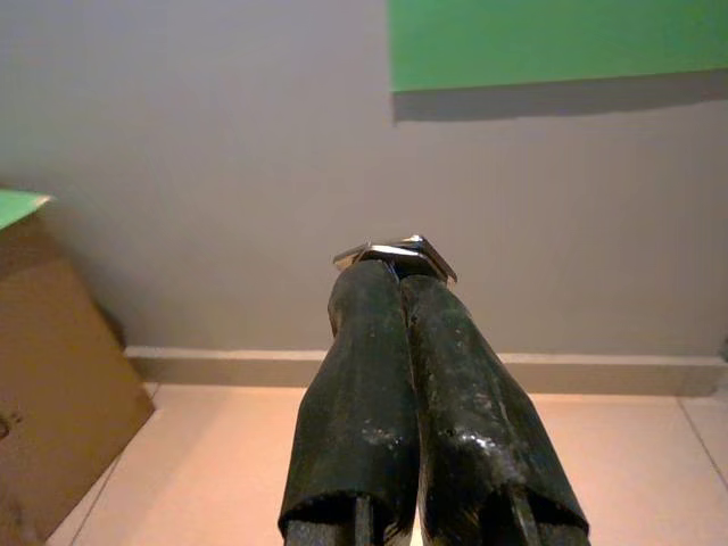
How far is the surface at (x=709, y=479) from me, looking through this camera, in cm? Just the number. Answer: 75.8
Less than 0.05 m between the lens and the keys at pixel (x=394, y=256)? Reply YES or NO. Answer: NO
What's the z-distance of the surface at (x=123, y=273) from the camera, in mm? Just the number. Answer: 823
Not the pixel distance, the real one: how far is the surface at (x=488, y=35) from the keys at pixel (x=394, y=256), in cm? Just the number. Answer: 53.9
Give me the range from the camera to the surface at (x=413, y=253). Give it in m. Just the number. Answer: 0.101
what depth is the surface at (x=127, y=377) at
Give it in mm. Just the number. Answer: 894
